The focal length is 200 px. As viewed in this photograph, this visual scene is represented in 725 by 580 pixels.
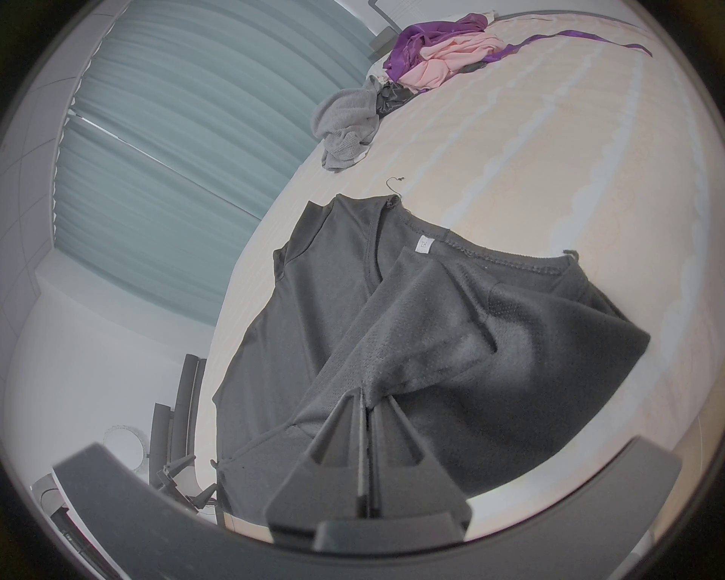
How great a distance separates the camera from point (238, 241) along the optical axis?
61.13 inches

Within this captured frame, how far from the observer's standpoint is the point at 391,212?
0.605 ft

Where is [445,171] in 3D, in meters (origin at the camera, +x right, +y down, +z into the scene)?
(0.079, -0.112, 0.159)

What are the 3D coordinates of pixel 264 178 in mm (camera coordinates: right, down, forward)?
(-753, -863, 1286)

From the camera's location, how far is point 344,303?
0.587ft

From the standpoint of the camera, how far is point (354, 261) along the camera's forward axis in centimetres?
19.4

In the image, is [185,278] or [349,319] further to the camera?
[185,278]

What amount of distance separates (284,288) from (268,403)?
0.552ft

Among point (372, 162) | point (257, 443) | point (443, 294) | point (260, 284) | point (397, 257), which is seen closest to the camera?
point (443, 294)

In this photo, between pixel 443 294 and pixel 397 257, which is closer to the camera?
pixel 443 294

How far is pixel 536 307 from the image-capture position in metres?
0.069

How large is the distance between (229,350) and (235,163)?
1429mm

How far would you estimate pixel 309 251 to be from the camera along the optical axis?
11.11 inches

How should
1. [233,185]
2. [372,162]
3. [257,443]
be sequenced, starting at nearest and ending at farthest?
[257,443] → [372,162] → [233,185]

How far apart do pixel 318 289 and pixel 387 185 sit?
14.7cm

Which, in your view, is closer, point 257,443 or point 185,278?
point 257,443

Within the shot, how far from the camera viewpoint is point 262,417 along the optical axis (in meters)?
0.211

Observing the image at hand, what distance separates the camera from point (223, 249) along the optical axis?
1552 millimetres

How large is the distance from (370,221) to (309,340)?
0.135 m

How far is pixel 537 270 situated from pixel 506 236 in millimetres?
31

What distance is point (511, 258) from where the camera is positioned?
0.310 feet

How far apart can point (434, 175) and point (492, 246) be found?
106 mm

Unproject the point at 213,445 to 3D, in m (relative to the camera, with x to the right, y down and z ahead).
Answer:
(-0.390, 0.406, 0.350)
